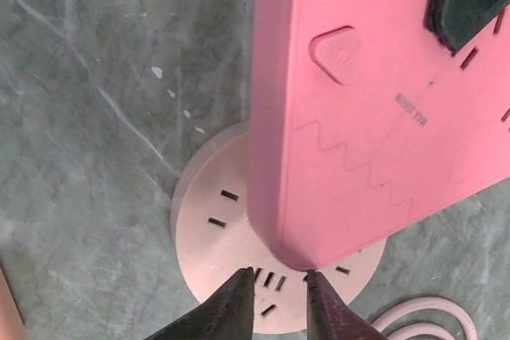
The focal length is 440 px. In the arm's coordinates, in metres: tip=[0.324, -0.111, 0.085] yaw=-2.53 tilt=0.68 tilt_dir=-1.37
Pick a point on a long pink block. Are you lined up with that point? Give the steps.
Long pink block: pixel (395, 124)
Going straight down, the gripper lands at: (251, 237)
Offset right in the image ≈ 0.033 m
Offset up in the image ≈ 0.052 m
Image right, in the arm's axes = (cos(yaw), sin(yaw)) = (cos(-2.53), sin(-2.53)) = (-0.819, -0.574)
Image up, in the arm's axes = (-sin(yaw), cos(yaw)) = (0.574, -0.819)
Move = offset right × image right + offset up × image up = 0.033 × (-0.819, -0.574) + 0.052 × (0.574, -0.819) = (0.003, -0.062) m
Goal = tip + move = (0.324, -0.111) + (0.003, -0.062) = (0.327, -0.173) m
Distance to move = √(0.003² + (-0.062)²) = 0.062 m
Lined up (within 0.02 m)? 0.062 ≥ 0.02, so no
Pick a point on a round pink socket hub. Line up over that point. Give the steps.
Round pink socket hub: pixel (217, 241)
Going straight down, the gripper lands at: (251, 237)
Offset right in the image ≈ -0.015 m
Offset up in the image ≈ 0.000 m
Image right, in the arm's axes = (cos(yaw), sin(yaw)) = (cos(-2.53), sin(-2.53)) = (-0.819, -0.574)
Image up, in the arm's axes = (-sin(yaw), cos(yaw)) = (0.574, -0.819)
Move = offset right × image right + offset up × image up = -0.015 × (-0.819, -0.574) + 0.000 × (0.574, -0.819) = (0.012, 0.009) m
Goal = tip + move = (0.324, -0.111) + (0.012, 0.009) = (0.336, -0.102) m
Distance to move = √(0.012² + 0.009²) = 0.015 m
Lined up before the move (within 0.02 m)? 0.015 < 0.02, so yes
